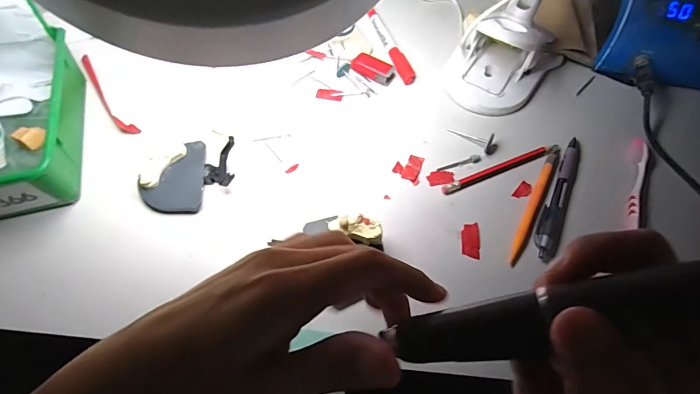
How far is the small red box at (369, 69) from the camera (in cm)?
42.9
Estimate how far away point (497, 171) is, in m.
0.38
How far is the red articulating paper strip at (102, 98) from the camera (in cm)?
39.8
